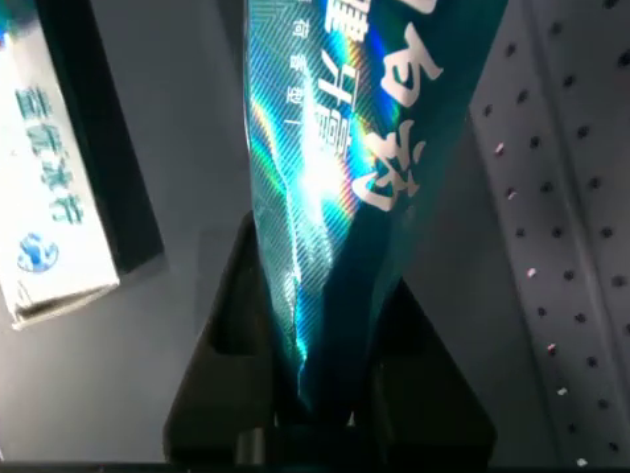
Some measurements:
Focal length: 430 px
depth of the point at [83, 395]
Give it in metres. Maybe 0.186 metres.
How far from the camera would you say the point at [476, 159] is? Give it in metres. Close to 0.267 metres.
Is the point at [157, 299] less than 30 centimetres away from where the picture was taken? yes
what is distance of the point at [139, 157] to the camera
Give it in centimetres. 19.7 centimetres or so.
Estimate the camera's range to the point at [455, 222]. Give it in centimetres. It's roughly 26.1 centimetres from the lens.
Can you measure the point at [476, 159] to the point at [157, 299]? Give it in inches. About 7.8 inches, straight-line.
